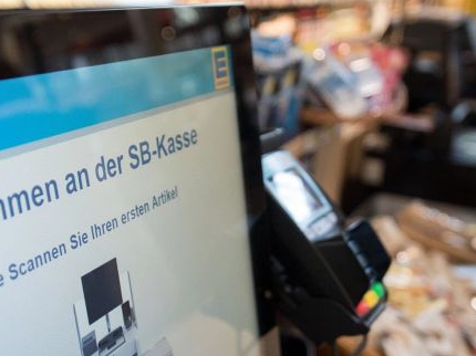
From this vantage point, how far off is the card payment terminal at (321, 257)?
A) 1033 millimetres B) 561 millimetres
B
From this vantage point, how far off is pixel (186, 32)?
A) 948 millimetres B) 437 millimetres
B
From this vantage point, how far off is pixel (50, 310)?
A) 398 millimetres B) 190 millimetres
A
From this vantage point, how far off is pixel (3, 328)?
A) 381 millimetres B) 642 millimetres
A
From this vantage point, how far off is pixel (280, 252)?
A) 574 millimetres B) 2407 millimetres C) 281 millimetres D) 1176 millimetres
A
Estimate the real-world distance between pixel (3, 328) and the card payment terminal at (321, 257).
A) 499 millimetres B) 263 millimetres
B
